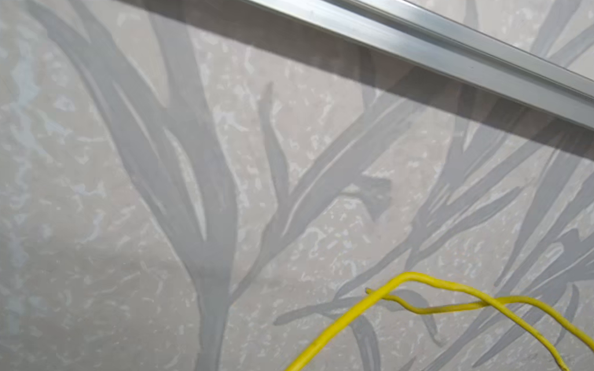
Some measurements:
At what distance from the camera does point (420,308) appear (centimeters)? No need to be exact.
About 41 cm
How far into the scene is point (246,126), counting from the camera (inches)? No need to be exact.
About 12 in
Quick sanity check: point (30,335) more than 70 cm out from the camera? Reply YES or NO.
NO
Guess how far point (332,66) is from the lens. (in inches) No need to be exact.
About 12 in
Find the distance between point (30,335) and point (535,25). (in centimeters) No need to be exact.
About 48 cm
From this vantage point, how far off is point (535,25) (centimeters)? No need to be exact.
About 34 cm
